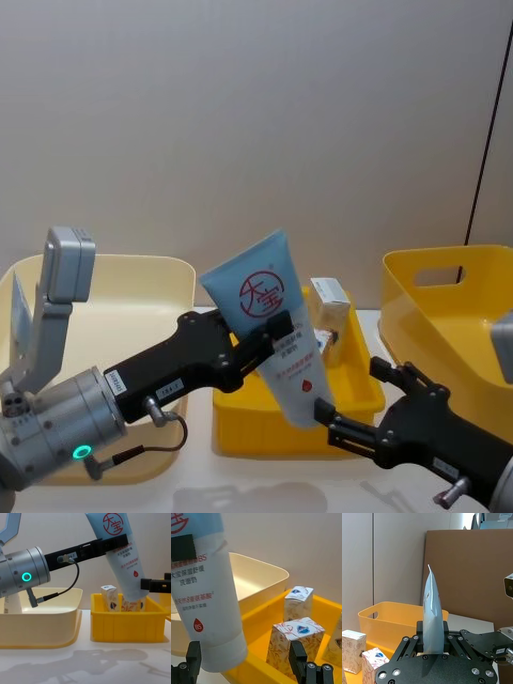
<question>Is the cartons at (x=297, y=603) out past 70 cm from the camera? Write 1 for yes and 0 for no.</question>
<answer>0</answer>
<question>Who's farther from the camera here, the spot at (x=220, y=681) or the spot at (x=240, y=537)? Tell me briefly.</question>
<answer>The spot at (x=240, y=537) sits farther back.</answer>
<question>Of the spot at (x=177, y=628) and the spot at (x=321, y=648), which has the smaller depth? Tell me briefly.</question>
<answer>The spot at (x=177, y=628), it seems.</answer>
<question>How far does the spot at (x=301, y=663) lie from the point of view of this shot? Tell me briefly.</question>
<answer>It's roughly 15.5 cm from the lens.</answer>
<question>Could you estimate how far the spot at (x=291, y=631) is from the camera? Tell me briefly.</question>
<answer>28.1 cm or so.</answer>
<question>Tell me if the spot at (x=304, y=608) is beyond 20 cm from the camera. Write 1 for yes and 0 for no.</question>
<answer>1</answer>
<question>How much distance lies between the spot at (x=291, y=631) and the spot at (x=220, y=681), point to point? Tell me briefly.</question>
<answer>My estimate is 13.7 cm.</answer>
